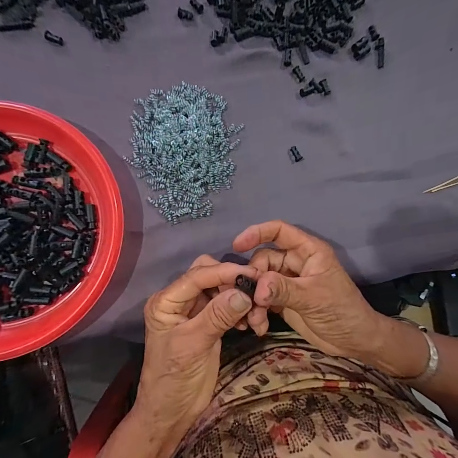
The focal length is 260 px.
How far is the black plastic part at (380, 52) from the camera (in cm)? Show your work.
Edge pixels: (379, 37), (379, 68)
Actual size ≈ 3.8 cm
Size in the image = 68 - 37 = 31 px
Depth = focal length · actual size / size in the image = 260 · 3.8 / 31 = 31.9 cm
